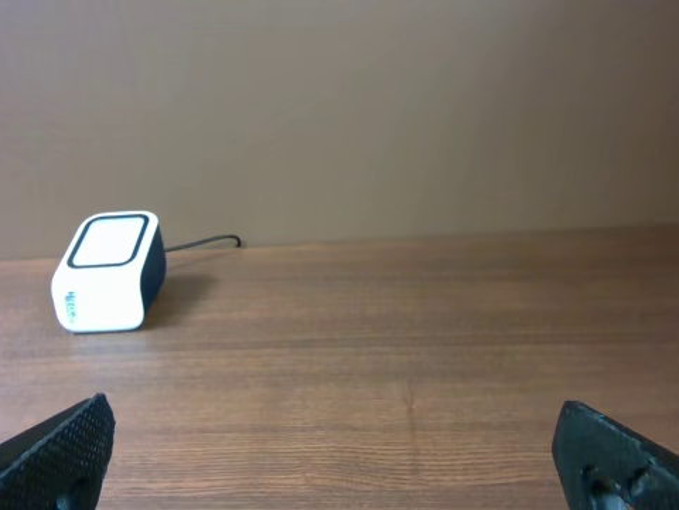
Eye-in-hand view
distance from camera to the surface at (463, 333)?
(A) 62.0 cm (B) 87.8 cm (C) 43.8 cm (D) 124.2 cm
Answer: (C) 43.8 cm
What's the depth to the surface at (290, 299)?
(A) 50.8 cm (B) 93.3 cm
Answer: (A) 50.8 cm
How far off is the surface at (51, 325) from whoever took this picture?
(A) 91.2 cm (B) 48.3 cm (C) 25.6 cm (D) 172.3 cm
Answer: (B) 48.3 cm
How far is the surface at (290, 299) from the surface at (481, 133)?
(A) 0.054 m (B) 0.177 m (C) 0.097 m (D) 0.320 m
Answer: (D) 0.320 m
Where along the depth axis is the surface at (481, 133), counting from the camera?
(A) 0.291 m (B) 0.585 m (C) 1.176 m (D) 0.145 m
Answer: (B) 0.585 m
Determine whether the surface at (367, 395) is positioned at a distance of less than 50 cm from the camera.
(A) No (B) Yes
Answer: (B) Yes
